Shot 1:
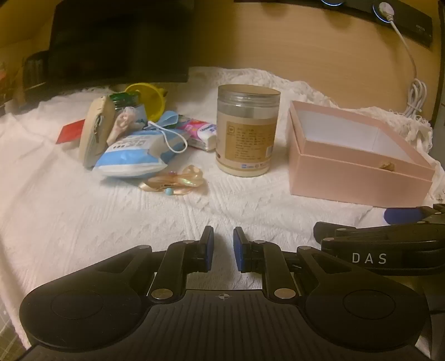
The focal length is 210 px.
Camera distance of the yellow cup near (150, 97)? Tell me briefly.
It's roughly 37.0 centimetres from the lens.
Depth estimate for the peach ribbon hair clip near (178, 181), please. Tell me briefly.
Depth: 21.8 centimetres.
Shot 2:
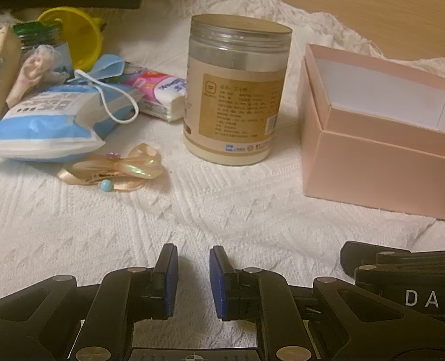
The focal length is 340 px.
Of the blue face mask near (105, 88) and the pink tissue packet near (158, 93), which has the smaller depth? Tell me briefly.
That's the blue face mask.
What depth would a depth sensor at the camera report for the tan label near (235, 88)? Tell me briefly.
I'd say 22.0 centimetres.
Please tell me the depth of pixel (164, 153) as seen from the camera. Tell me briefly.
About 25.8 centimetres from the camera.
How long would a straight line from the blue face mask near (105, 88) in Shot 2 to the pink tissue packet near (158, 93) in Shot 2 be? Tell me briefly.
Best guess: 6.5 centimetres.
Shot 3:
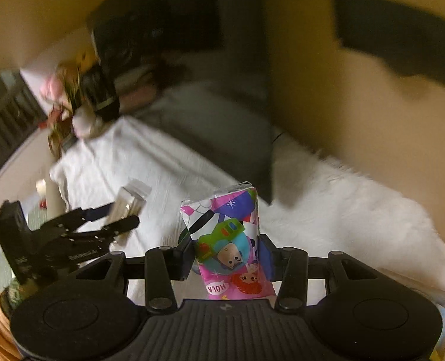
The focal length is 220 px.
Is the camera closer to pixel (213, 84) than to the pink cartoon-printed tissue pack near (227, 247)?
No
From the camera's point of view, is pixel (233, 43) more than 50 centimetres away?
No
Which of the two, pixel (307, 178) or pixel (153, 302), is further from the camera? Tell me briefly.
Probably pixel (307, 178).
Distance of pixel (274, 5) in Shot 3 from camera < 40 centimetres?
Yes
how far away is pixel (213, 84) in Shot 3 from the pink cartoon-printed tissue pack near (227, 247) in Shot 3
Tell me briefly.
I'd say 23.5 centimetres.
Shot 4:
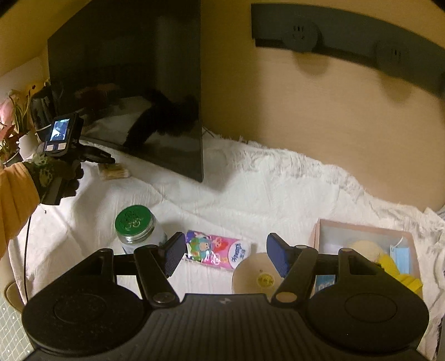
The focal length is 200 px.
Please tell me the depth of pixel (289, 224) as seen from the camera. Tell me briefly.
Pixel (289, 224) sits about 37.4 centimetres away.
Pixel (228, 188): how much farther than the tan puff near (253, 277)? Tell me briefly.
It's 20.3 centimetres farther away.
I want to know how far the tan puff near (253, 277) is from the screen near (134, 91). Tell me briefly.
approx 35.6 centimetres
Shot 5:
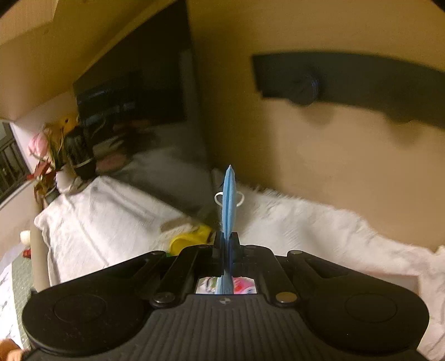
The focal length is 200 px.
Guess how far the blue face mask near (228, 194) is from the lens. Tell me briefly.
The blue face mask near (228, 194) sits about 14.2 centimetres away.
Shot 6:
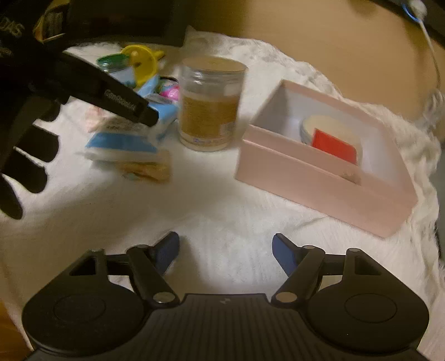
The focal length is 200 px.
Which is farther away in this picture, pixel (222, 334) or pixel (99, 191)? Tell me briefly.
Pixel (99, 191).
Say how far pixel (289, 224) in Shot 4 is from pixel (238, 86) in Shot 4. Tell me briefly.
About 27.9 centimetres, straight-line.
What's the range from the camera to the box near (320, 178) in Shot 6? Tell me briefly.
About 18.0 centimetres.
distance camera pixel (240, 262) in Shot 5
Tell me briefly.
Around 8.9 centimetres.
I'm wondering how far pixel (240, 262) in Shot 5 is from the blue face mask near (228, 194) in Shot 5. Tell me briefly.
roughly 6.0 centimetres
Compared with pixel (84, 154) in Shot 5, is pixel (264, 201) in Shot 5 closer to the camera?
Yes
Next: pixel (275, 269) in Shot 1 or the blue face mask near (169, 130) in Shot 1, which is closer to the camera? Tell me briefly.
It's pixel (275, 269) in Shot 1.
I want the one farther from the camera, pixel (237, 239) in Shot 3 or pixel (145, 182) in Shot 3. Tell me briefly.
That's pixel (145, 182) in Shot 3.
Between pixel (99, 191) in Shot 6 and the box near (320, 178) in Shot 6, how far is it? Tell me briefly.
21.6 centimetres
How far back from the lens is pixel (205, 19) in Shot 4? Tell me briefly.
Around 30.6 centimetres.
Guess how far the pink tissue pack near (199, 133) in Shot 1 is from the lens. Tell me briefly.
Its depth is about 29.8 centimetres.
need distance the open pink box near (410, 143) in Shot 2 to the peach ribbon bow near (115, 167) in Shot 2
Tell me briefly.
Just about 19.2 centimetres.
